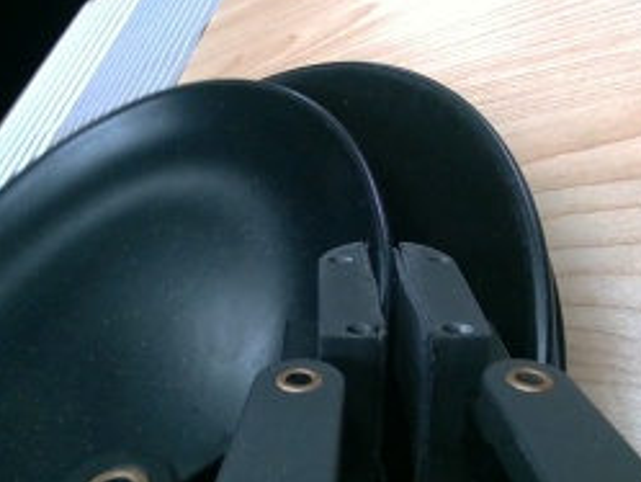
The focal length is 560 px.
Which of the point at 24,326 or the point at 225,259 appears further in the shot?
the point at 24,326

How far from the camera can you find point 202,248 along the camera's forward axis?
0.616 ft

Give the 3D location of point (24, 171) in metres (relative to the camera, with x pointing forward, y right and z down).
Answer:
(0.220, -0.114, -0.027)

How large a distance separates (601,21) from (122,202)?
0.582 ft

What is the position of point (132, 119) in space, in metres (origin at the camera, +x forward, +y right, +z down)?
(0.206, -0.068, -0.044)

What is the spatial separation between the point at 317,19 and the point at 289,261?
7.13 inches

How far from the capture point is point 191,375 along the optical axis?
6.54 inches

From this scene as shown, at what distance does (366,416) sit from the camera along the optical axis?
0.253ft

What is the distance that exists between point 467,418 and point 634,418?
0.061 metres

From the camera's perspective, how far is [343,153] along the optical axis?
0.449 ft

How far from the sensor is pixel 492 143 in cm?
11.1

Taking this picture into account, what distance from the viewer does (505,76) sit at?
190mm

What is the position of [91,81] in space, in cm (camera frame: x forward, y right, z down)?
(47.2, -19.0, -13.2)

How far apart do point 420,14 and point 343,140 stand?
13.4 cm

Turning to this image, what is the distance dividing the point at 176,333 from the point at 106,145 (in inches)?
3.19

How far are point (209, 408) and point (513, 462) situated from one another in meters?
0.110

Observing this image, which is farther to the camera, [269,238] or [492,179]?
[269,238]

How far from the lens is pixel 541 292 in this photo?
0.287 feet

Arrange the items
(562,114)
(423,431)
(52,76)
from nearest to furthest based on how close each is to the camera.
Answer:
(423,431), (562,114), (52,76)

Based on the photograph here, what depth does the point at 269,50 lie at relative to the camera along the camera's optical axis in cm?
30.8

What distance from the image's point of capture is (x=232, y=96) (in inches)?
7.17

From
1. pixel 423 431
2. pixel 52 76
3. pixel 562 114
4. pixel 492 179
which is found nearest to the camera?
pixel 423 431
